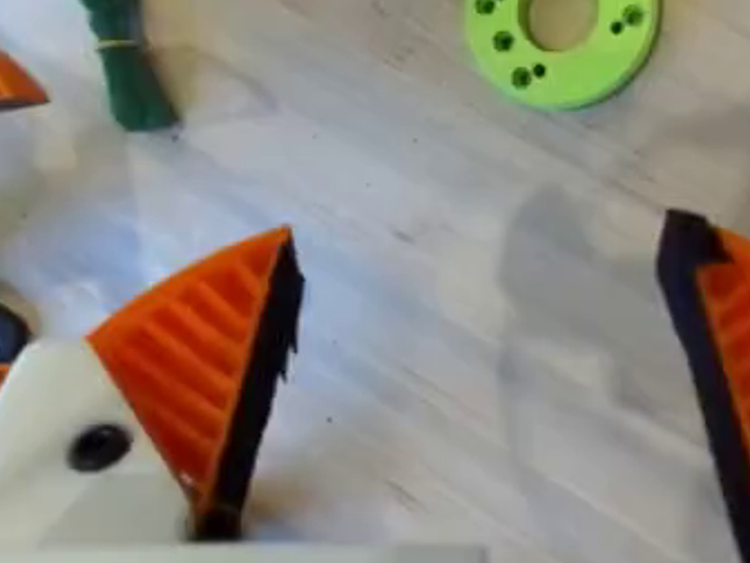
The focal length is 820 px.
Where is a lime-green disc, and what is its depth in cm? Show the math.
Position in the image: (561, 7)
Edge pixels: (465, 11), (659, 11)
Apparent size = 659 − 465 = 194 px
Real size ≈ 9.2 cm
Distance = focal length × real size ÷ apparent size = 820 × 9.2 ÷ 194 = 38.9 cm
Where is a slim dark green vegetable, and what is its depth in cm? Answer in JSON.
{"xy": [117, 34], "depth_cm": 43.6}
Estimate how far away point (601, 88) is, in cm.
38.4
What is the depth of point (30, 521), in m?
0.14
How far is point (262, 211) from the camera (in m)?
0.45
